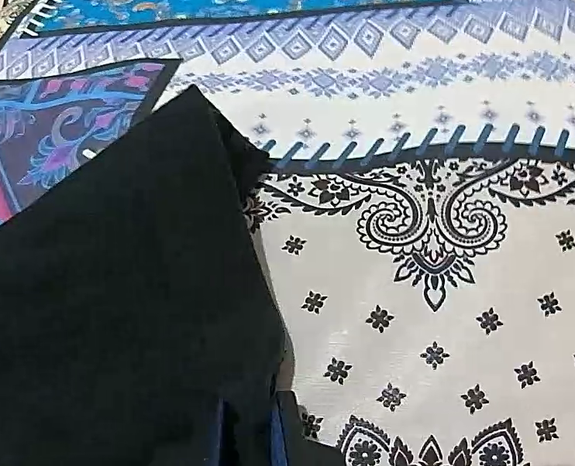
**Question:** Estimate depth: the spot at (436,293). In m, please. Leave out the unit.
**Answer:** 0.133

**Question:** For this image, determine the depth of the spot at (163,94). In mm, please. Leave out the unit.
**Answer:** 197

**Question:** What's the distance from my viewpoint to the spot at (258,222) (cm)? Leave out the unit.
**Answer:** 15.8

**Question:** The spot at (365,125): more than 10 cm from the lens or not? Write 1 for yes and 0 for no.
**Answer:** 1

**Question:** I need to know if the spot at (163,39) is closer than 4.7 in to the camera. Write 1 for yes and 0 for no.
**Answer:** 0

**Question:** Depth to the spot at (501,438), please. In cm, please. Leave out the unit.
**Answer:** 10.7

